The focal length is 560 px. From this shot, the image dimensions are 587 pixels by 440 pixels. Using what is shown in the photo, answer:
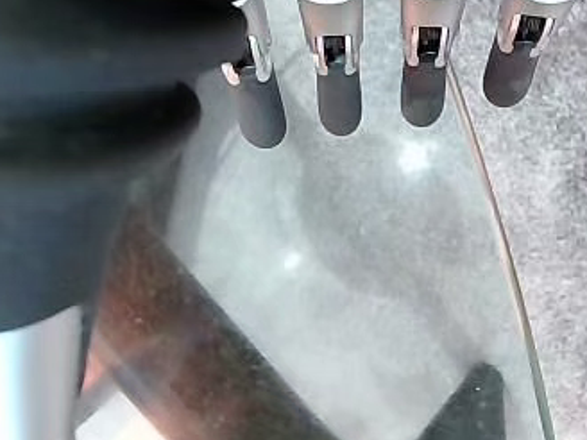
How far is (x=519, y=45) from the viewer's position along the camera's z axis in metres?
0.139

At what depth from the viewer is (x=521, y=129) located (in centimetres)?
56.5

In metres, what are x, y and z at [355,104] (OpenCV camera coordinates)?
(0.020, -0.036, 0.179)

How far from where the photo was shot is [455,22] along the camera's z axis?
0.139m

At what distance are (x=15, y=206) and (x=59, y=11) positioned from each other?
0.015m

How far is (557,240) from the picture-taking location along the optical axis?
0.593m

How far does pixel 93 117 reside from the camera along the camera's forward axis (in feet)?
0.164

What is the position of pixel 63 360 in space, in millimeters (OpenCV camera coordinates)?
(-22, 14, 59)

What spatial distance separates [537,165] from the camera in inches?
22.47

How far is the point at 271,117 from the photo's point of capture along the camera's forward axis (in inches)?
6.40

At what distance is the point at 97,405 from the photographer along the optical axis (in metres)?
0.426

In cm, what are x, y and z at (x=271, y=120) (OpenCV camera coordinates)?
(-0.6, -2.7, 16.1)

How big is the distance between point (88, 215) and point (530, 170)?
1.942 ft

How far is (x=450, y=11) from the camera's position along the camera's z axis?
134 mm

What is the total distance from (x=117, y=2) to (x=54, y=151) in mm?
13
